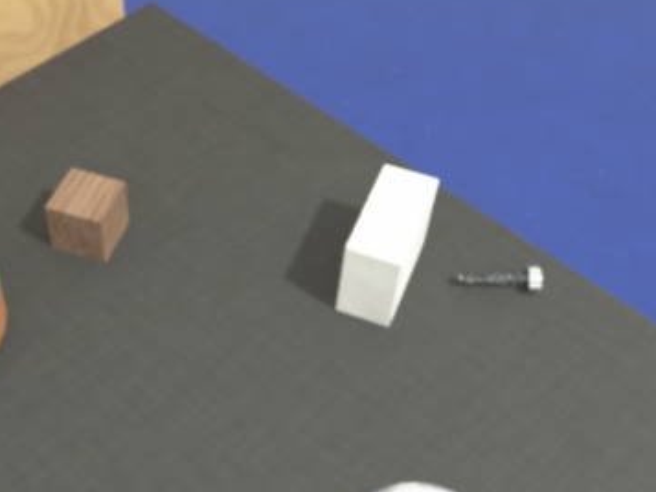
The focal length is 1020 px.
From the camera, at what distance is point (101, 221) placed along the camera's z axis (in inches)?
21.89

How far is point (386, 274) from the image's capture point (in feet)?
1.761

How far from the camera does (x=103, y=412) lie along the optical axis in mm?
513

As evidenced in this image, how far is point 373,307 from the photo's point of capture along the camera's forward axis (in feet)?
1.834

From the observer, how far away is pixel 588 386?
55.3cm

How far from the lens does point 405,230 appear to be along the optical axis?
0.544 meters

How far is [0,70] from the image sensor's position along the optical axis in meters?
0.737

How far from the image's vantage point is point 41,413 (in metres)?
0.508

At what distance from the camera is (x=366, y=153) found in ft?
2.165
